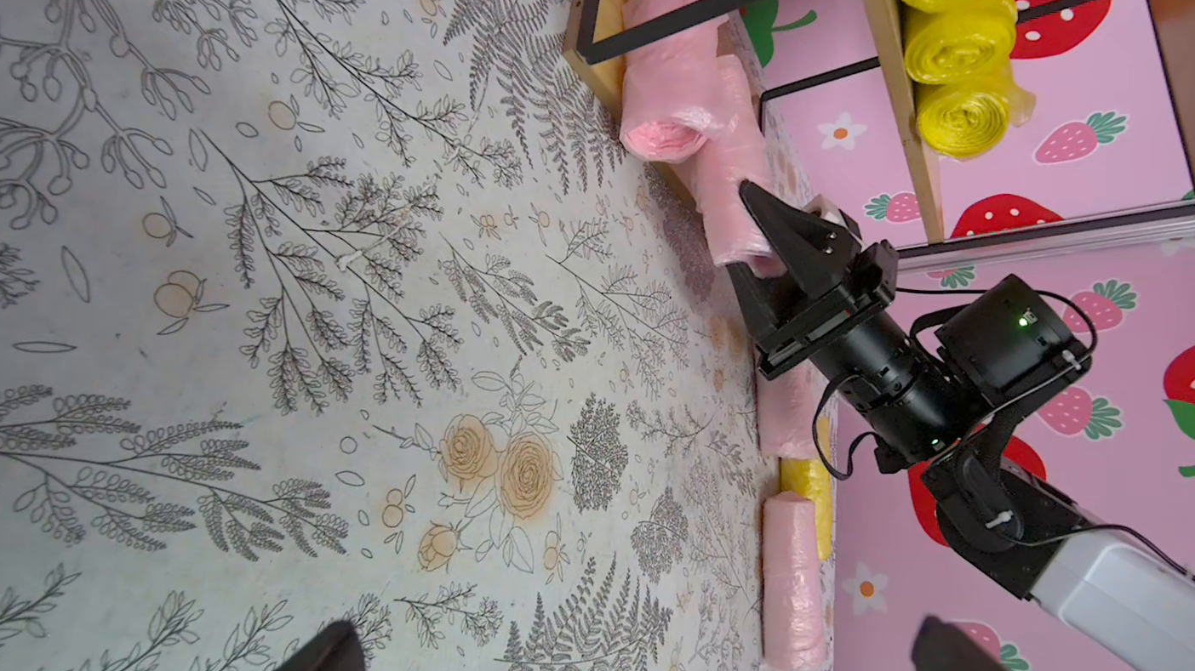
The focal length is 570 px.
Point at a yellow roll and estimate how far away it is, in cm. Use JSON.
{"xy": [957, 41], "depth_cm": 30.3}
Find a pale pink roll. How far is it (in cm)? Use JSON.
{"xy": [792, 598], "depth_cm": 49.8}
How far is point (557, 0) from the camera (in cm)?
33.6
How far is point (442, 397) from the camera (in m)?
0.240
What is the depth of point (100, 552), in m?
0.147
